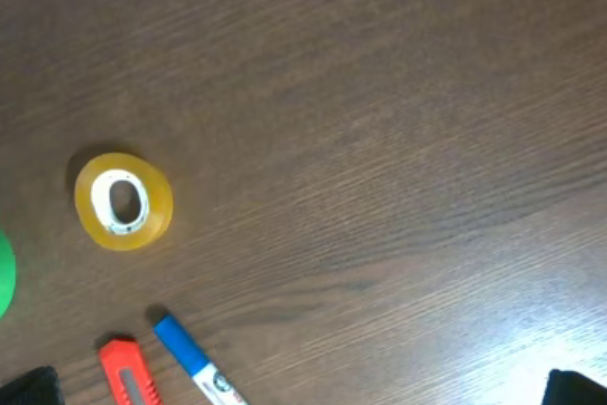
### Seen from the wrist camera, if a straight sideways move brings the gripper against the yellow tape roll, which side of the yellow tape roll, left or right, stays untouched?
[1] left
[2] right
1

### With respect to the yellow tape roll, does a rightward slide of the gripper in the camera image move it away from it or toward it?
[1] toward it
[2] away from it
2

